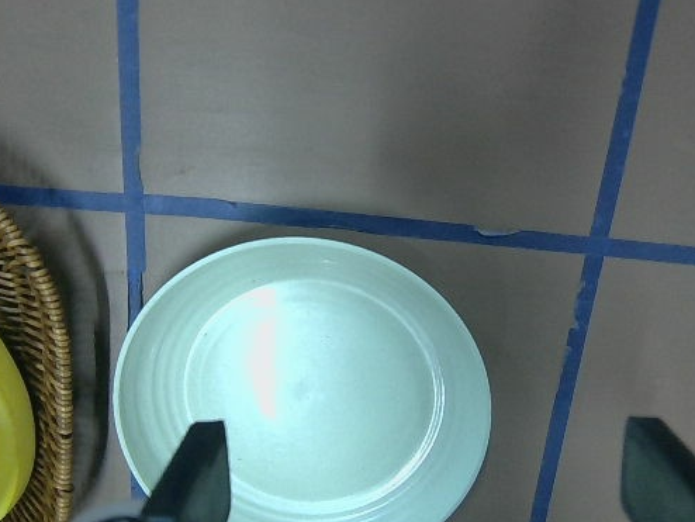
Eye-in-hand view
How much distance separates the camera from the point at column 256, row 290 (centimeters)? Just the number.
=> 34.0
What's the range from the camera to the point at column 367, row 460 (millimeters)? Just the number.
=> 370
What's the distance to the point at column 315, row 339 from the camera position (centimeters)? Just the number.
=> 35.0
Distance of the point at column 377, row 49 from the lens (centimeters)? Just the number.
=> 31.1
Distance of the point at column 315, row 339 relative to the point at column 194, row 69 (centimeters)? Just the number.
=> 14.7
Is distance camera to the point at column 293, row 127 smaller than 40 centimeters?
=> yes
